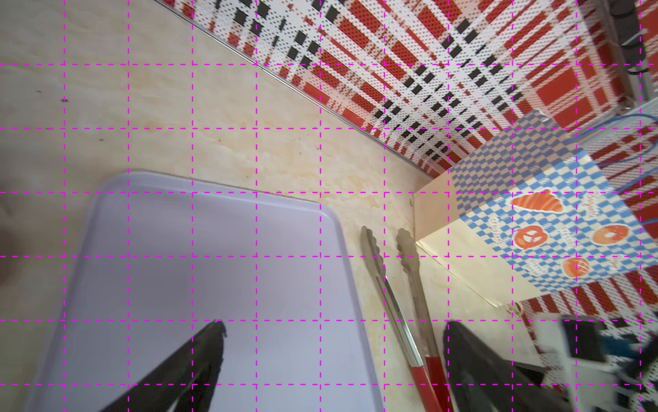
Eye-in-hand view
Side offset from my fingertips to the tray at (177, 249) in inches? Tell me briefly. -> Maybe 5.7 inches to the left.
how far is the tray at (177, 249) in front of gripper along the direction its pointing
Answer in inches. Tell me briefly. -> 4.6 inches more.
